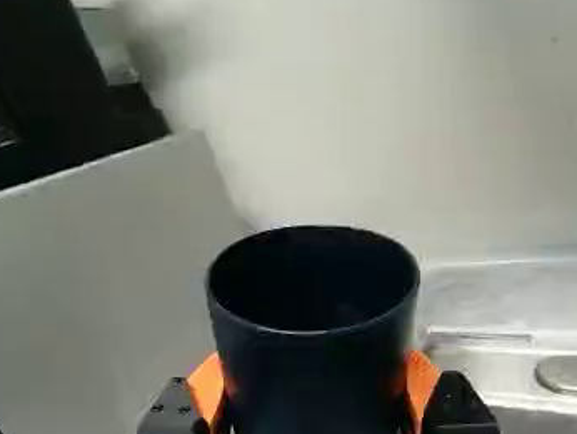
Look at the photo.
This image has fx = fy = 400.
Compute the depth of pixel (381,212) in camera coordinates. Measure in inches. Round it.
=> Looks like 21 inches.
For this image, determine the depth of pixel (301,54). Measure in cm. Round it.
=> Roughly 51 centimeters.
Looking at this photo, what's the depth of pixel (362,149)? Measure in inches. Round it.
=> 20 inches.
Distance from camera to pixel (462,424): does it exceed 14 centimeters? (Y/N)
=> N
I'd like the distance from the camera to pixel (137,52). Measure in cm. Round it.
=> The camera is 62 centimeters from pixel (137,52).
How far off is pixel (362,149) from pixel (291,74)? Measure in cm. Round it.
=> I get 12 centimeters.
